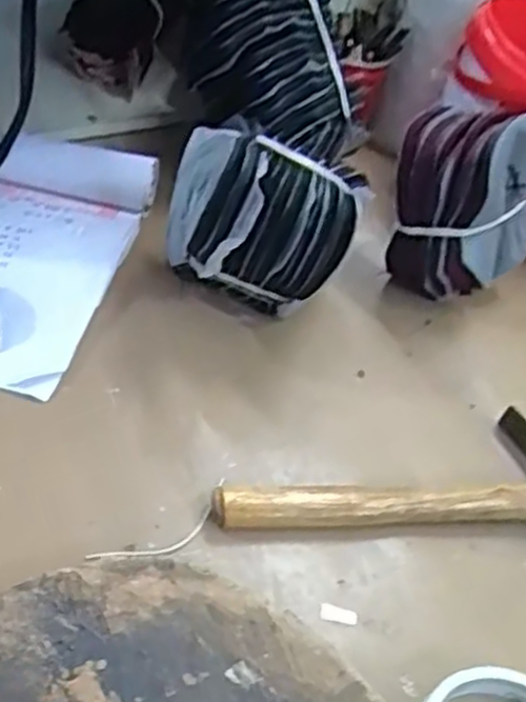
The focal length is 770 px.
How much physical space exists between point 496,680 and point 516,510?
111 mm

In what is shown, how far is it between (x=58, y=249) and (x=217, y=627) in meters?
0.308

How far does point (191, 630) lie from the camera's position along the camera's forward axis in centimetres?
37.9

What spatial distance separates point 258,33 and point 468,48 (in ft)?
0.494

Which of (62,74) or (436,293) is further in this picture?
(62,74)

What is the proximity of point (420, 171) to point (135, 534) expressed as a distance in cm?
31.0

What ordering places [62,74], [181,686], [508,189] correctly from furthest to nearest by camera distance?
[62,74], [508,189], [181,686]

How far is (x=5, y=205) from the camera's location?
59.3cm

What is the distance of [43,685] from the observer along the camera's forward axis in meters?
0.338

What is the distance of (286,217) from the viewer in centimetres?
50.1

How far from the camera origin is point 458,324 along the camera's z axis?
24.11 inches

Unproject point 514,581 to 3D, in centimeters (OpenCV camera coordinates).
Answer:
(14.5, 13.6, 46.4)

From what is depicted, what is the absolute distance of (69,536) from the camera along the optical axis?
1.372 ft

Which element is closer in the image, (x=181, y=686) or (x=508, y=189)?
(x=181, y=686)

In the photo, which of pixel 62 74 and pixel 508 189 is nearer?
pixel 508 189

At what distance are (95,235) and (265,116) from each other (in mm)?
145

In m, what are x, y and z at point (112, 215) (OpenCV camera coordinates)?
(-0.115, -0.097, 0.605)

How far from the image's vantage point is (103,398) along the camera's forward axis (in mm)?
499

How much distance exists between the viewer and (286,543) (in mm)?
449

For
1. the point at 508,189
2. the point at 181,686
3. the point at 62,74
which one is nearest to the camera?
the point at 181,686

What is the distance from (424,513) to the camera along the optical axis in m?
0.469

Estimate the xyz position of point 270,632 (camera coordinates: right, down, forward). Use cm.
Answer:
(0.6, 14.6, 39.0)

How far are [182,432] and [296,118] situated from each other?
0.249m
